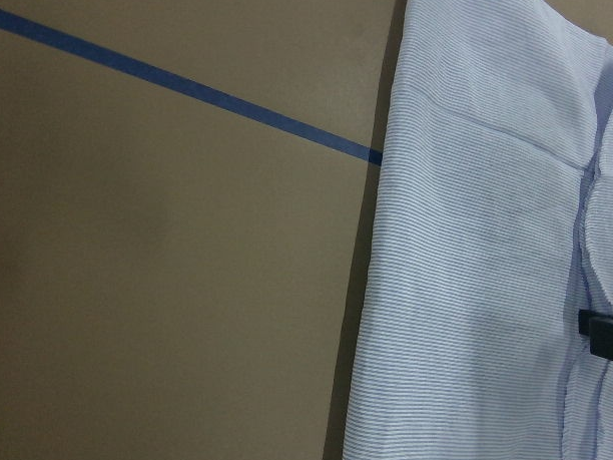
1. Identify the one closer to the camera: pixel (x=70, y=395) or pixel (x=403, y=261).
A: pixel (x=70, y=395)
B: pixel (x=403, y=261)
A
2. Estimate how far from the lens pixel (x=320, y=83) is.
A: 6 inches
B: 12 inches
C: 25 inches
B
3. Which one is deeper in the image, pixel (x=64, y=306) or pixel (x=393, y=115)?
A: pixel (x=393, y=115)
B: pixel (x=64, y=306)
A
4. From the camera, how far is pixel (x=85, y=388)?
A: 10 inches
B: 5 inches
A
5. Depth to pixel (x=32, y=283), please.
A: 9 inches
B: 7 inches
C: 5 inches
A
